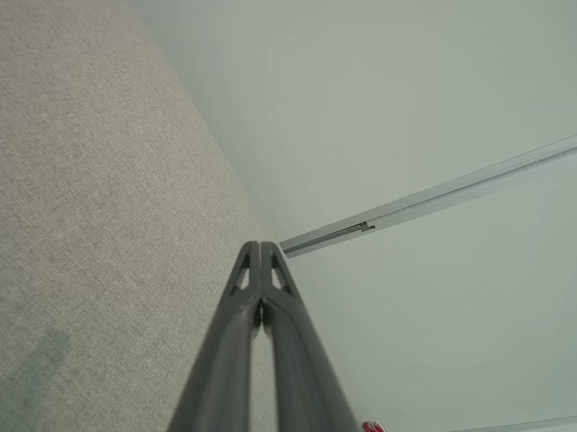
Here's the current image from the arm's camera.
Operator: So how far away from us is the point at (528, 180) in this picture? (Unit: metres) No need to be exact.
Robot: 0.43
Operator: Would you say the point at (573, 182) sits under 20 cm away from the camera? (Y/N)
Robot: N
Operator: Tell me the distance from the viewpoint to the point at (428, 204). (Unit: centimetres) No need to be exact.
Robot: 47
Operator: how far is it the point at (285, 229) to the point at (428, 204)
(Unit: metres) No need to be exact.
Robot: 0.24
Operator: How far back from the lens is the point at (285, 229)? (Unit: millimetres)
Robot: 541
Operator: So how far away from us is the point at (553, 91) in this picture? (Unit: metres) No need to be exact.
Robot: 0.38
